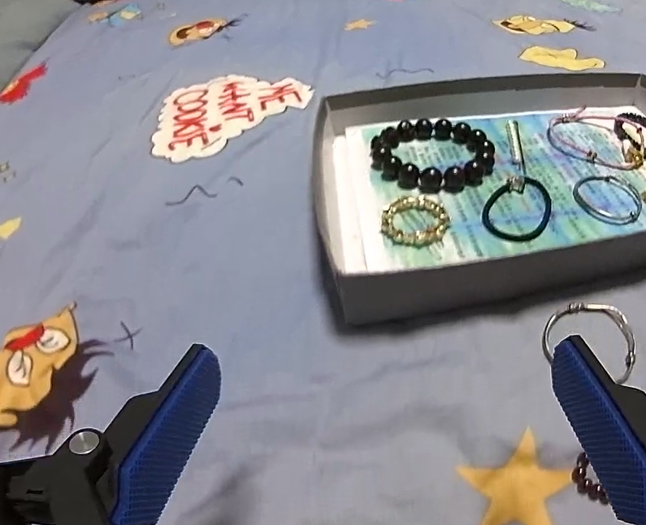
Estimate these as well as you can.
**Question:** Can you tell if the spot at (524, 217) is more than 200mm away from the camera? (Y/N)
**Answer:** Y.

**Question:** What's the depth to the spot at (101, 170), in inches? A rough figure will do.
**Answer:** Around 13in.

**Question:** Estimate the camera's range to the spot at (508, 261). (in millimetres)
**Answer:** 185mm or so.

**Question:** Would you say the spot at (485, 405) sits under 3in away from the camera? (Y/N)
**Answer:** N.

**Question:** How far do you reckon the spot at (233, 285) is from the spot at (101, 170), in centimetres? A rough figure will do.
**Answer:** Close to 19cm.

